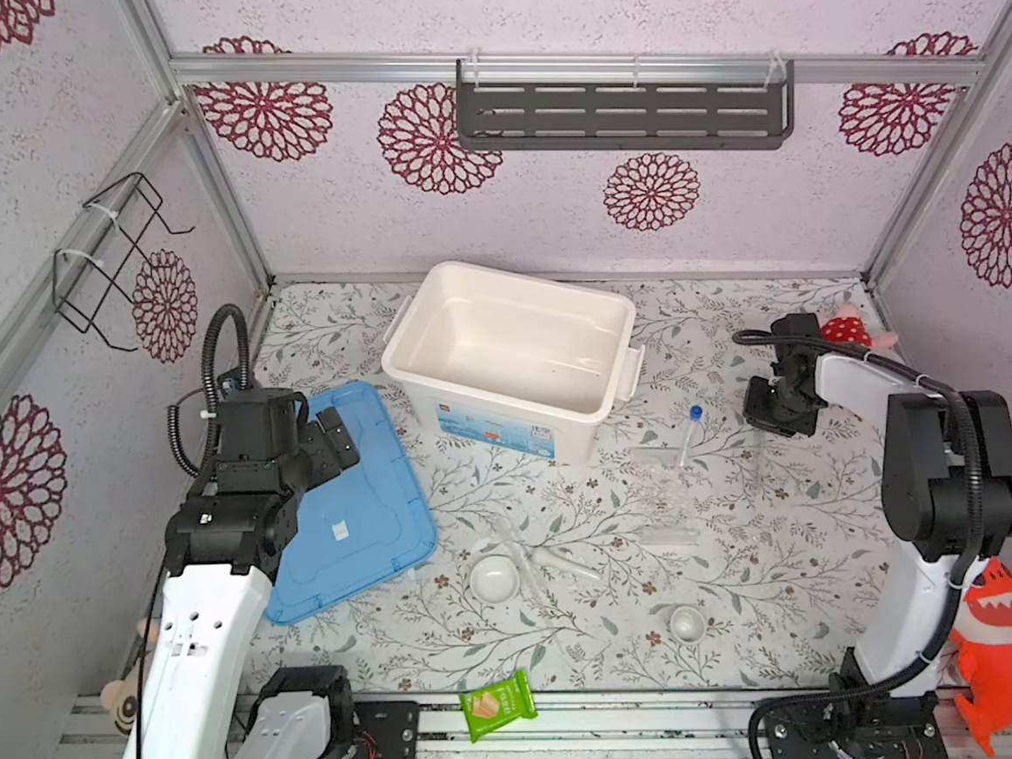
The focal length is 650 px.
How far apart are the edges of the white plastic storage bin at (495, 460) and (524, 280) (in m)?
0.280
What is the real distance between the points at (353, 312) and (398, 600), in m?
0.539
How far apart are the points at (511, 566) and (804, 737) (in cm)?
39.8
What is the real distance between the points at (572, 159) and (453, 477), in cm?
56.0
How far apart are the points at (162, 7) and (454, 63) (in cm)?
40.6
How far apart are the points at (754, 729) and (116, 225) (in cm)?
95.1
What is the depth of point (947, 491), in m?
0.536
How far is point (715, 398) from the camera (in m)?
1.071
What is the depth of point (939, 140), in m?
1.049
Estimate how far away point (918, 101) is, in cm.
101.5
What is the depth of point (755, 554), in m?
0.899
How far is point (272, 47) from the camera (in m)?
0.936
